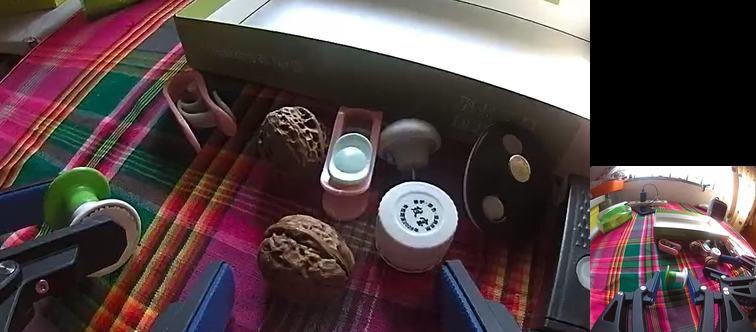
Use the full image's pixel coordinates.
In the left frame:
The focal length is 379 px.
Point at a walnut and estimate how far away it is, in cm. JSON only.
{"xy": [307, 256], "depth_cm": 10.8}
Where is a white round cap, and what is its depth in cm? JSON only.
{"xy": [416, 224], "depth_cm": 11.8}
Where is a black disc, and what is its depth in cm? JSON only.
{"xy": [505, 176], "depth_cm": 12.6}
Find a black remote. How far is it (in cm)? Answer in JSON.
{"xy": [584, 256], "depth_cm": 10.3}
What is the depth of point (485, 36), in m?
0.216
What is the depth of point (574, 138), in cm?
12.8
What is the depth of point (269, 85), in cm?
19.0
